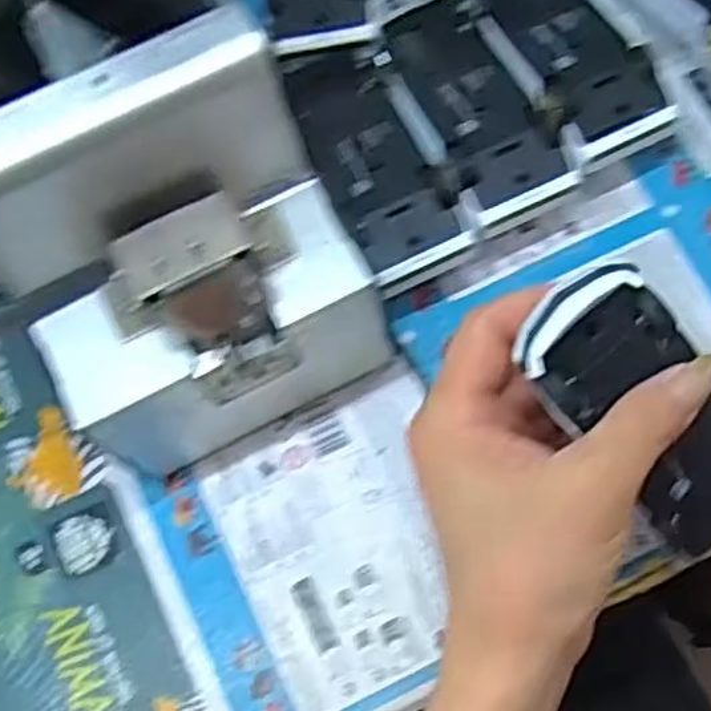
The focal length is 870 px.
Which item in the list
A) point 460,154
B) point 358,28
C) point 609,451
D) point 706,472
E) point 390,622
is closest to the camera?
point 609,451

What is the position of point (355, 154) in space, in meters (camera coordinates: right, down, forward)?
(0.002, -0.089, 0.417)

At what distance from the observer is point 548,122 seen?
401mm

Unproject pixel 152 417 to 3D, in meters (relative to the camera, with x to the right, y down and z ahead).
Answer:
(-0.087, 0.029, 0.396)

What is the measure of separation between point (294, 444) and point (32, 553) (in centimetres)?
12.5

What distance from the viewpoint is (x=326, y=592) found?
376 mm

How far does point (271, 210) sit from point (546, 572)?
0.177 metres

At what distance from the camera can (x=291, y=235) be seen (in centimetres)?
35.0

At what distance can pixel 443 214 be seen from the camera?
1.293ft

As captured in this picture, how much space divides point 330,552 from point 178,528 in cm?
6.9

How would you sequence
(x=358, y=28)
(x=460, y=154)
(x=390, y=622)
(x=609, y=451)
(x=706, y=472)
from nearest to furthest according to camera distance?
(x=609, y=451) → (x=706, y=472) → (x=390, y=622) → (x=460, y=154) → (x=358, y=28)

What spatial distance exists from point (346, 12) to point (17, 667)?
1.103 feet

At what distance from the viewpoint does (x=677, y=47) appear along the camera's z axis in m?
0.440

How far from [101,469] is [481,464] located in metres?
0.204

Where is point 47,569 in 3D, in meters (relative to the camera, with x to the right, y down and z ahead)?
(-0.135, 0.097, 0.399)

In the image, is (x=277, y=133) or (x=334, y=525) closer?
(x=277, y=133)

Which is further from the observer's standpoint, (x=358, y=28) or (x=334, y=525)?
(x=358, y=28)

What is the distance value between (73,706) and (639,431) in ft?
0.870

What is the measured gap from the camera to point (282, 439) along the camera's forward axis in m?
0.407

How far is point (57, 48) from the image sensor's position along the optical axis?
33.5cm

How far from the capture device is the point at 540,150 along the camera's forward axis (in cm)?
39.9

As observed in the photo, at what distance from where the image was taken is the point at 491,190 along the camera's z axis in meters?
0.396

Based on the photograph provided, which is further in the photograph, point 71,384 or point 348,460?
point 348,460
